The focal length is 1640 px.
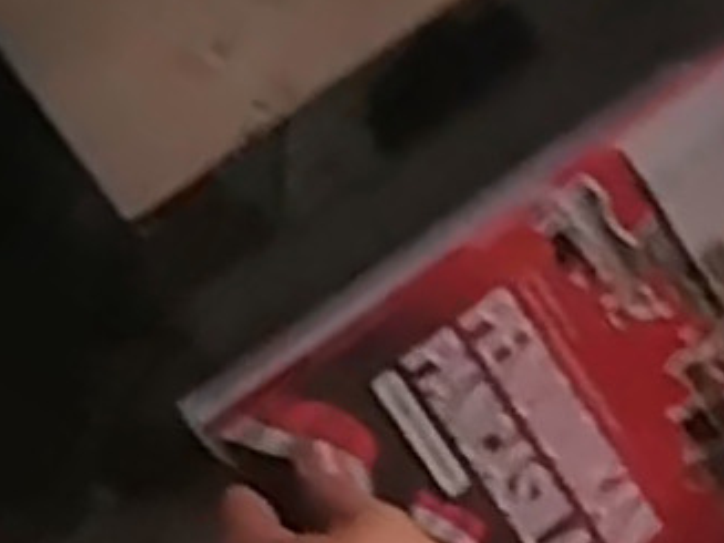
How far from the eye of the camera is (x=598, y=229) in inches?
24.71

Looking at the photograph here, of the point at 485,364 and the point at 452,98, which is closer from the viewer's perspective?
the point at 485,364

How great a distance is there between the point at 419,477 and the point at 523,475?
40 mm

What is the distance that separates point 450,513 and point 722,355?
4.92 inches

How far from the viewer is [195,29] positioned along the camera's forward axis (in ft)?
1.830

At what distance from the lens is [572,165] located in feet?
2.062

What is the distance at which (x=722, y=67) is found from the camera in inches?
25.33

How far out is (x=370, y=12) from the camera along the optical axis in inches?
22.78

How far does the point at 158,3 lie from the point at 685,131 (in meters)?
0.214

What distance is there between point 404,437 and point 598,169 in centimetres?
12.7

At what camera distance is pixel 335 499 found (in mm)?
592

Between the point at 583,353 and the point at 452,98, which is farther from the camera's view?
the point at 452,98

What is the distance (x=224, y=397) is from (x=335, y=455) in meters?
0.046

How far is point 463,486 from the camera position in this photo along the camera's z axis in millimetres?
617

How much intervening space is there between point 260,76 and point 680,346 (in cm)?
19.6

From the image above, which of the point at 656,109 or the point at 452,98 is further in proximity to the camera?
the point at 452,98

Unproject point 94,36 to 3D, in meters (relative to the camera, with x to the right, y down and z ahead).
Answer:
(-0.087, -0.077, 0.548)

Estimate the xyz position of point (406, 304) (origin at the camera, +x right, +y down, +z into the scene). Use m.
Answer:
(0.017, 0.013, 0.621)

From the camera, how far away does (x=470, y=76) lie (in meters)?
0.907

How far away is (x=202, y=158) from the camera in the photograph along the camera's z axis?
56.1 centimetres

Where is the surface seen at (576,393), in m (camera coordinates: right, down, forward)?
(0.083, 0.047, 0.625)
